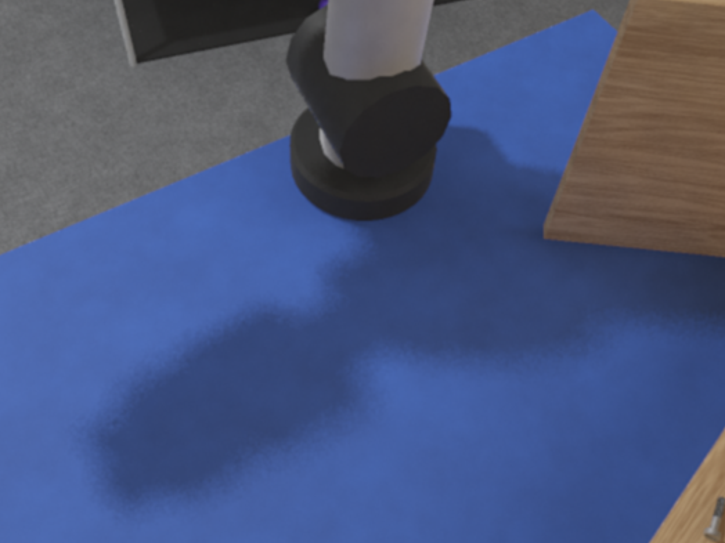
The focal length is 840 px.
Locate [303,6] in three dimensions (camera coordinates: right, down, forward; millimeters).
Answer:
(-129, -582, 1838)

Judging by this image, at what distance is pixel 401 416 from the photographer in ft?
2.019

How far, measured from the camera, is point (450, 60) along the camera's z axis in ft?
5.835

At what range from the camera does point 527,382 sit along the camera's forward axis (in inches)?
24.99

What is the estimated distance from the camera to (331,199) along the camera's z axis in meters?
0.689

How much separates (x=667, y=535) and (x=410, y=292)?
0.258 metres

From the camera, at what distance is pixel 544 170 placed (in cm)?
75.0

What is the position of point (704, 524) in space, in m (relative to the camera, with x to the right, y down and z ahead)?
(0.235, 0.174, 0.571)

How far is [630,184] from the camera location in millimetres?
635

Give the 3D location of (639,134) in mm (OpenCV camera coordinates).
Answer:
(198, -98, 589)

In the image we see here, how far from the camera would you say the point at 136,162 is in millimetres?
1586

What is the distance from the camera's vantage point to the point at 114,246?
0.684 metres

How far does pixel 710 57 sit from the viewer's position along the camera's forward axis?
52.5 cm
